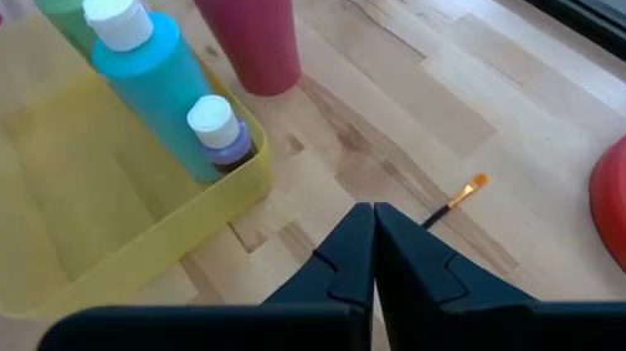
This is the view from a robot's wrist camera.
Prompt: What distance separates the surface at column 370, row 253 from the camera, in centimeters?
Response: roughly 7.7 centimeters

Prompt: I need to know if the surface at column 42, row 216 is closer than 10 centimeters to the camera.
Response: no

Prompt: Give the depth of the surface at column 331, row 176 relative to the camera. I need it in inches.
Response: roughly 12.9 inches

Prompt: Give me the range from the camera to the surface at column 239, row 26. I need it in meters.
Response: roughly 0.287 meters

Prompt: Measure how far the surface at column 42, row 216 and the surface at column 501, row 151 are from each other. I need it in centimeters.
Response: roughly 37.7 centimeters

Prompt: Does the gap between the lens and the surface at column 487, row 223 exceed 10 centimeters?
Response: yes

